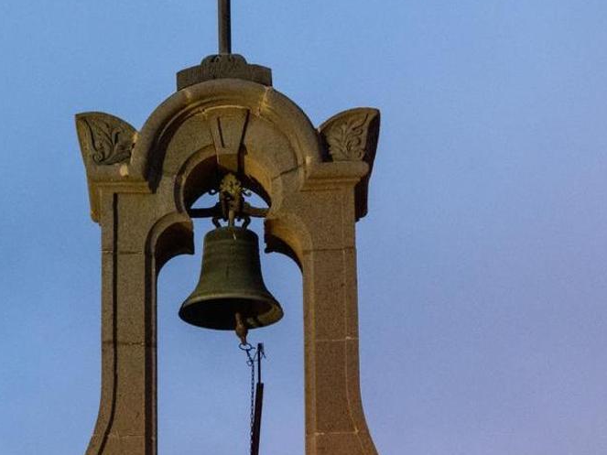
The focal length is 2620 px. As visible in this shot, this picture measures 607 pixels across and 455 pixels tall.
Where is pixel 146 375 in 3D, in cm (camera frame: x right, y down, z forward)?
(-132, 124, 2197)

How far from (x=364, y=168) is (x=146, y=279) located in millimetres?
2115

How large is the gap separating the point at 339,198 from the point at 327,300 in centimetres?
98

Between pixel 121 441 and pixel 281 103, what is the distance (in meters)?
3.34

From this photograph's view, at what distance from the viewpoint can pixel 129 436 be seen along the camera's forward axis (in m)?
21.7

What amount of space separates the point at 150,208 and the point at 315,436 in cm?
259

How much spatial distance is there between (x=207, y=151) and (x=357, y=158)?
1324 millimetres

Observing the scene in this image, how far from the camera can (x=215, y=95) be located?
22.9 metres

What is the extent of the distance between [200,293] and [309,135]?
177 centimetres

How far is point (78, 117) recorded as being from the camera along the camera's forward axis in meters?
22.9

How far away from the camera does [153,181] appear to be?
22.8 meters

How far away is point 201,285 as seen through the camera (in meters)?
23.3

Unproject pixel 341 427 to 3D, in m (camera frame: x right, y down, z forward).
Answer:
(0.32, 1.65, 21.65)

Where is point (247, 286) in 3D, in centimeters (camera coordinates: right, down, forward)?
(-49, 52, 2312)

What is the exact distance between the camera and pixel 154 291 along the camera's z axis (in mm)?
22455

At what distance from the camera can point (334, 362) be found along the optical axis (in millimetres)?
21944

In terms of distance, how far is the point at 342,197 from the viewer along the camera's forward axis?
74.3ft

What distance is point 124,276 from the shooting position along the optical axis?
22.4m
